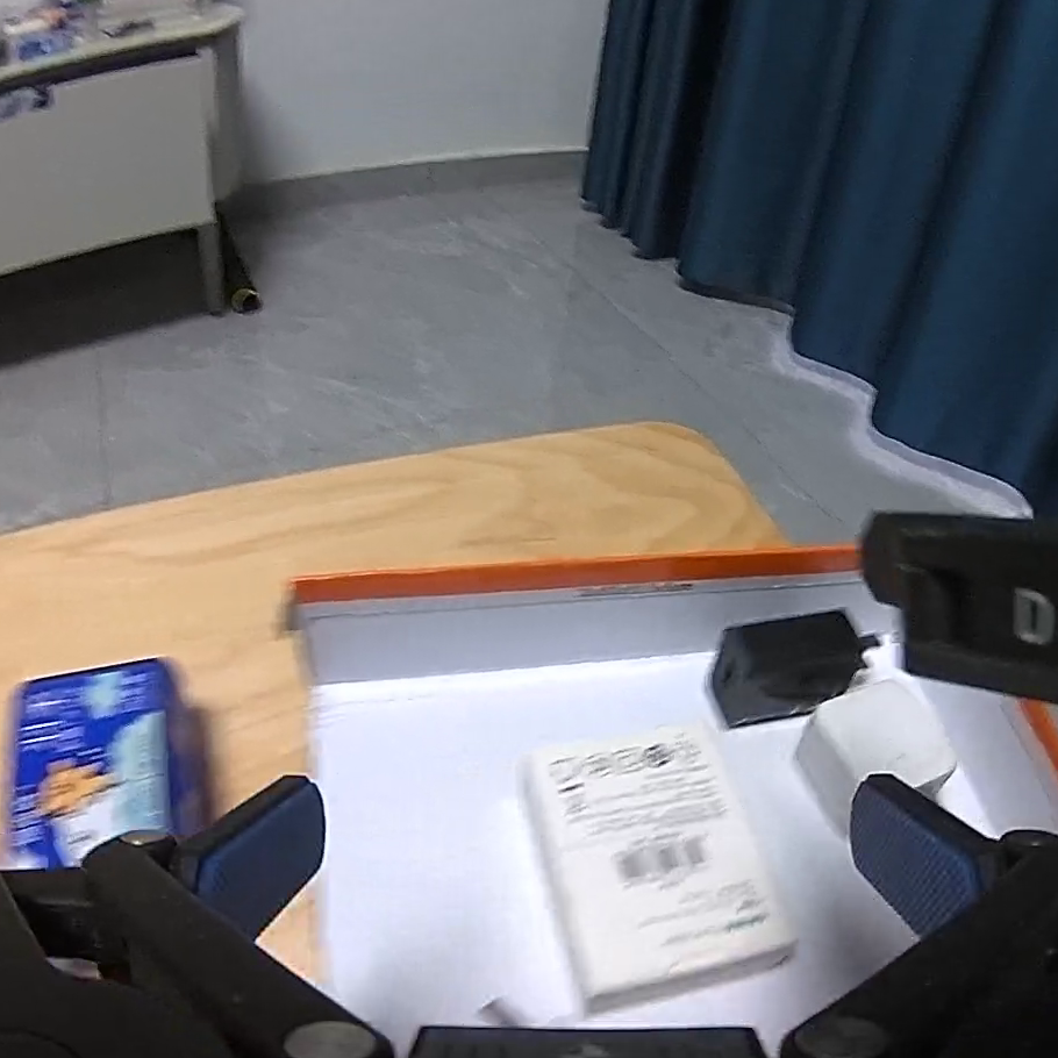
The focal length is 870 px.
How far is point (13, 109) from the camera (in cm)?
80.4
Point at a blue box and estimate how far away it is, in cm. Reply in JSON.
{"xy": [106, 745], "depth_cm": 22.9}
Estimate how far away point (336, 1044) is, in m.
0.06
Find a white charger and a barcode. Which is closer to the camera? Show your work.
White charger: at (874, 729), depth ≈ 27.0 cm
Barcode: at (655, 860), depth ≈ 23.3 cm
Compare the depths: 23.3 < 27.0
Answer: barcode
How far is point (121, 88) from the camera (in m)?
0.85
